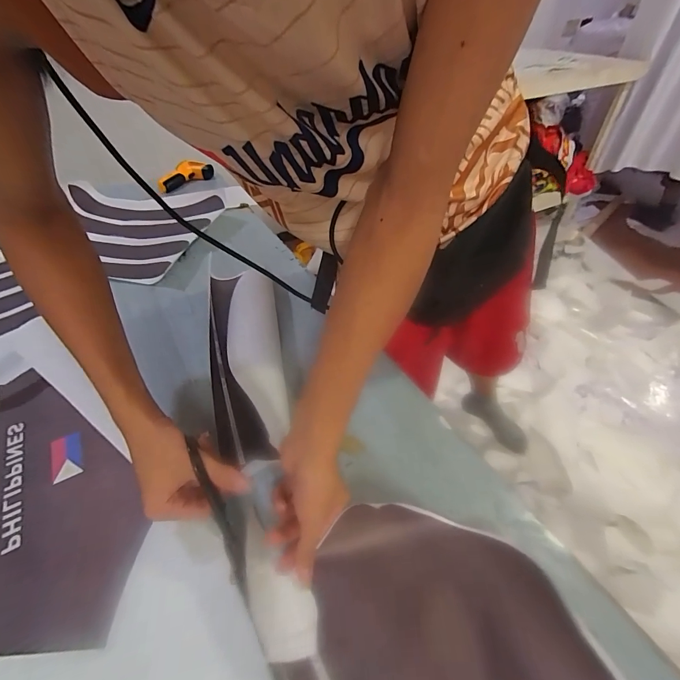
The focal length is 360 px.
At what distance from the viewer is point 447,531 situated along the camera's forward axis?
369 millimetres

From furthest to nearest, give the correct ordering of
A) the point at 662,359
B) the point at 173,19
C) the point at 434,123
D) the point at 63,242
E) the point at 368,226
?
the point at 662,359, the point at 63,242, the point at 368,226, the point at 434,123, the point at 173,19

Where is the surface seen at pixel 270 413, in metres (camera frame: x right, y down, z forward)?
(-0.077, 0.082, 0.402)

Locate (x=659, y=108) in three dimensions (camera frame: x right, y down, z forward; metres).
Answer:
(1.677, -1.217, 1.902)

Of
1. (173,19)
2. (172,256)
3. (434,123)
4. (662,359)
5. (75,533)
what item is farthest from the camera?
(662,359)

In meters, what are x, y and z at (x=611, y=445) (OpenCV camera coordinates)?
(0.890, 0.348, 1.190)

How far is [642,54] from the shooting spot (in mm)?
1913

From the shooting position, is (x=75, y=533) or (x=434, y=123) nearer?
(x=434, y=123)

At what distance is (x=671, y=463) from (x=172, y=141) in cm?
180.8

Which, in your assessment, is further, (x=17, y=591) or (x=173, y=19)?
(x=17, y=591)

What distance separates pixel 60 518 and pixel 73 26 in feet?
1.442

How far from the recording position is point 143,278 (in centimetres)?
66.7

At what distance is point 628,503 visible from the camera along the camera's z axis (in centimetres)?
103.9

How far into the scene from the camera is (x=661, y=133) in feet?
6.256

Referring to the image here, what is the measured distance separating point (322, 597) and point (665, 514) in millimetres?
1206

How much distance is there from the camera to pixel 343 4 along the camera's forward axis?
7.67 inches

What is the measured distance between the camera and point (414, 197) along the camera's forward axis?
10.50 inches

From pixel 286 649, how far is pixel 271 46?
17.11 inches

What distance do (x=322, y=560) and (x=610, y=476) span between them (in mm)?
1147

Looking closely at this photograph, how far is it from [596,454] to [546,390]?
23.9 centimetres

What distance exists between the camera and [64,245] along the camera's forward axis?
1.116 ft

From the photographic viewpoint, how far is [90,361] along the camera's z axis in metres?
0.337

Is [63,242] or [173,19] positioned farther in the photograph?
[63,242]
